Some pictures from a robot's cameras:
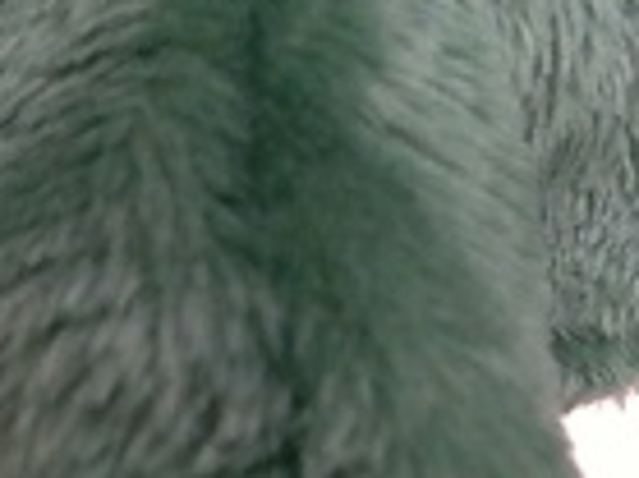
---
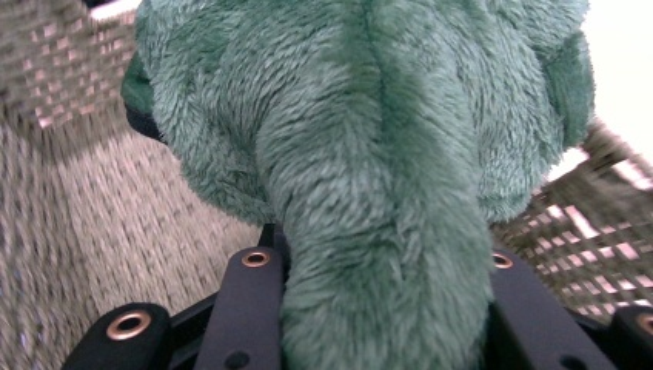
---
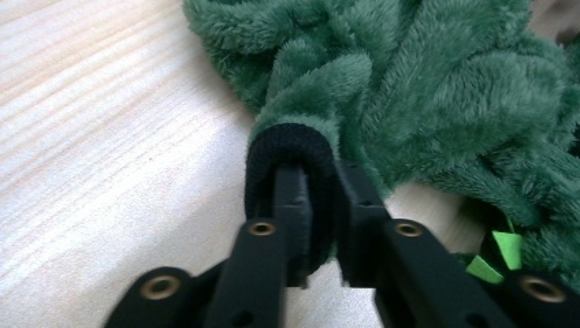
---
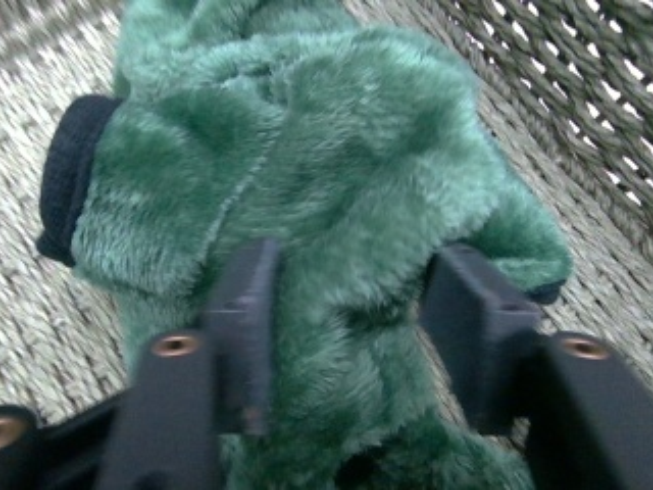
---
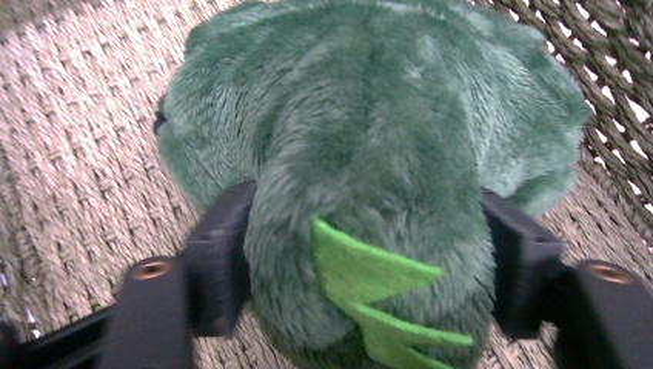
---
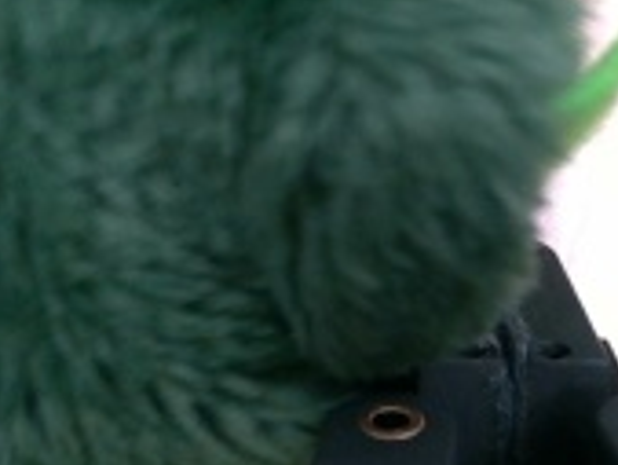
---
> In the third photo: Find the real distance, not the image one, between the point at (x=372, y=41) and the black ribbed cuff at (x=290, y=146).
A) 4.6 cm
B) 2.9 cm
A)
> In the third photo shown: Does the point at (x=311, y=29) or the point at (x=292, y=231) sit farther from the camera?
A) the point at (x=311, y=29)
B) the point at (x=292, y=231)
A)
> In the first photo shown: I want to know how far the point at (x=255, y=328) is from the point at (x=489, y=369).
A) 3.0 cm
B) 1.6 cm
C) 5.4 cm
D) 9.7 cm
B)
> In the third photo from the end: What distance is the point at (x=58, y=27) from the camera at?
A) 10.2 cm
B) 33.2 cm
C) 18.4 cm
C)
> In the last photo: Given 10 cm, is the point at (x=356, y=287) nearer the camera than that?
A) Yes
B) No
A)
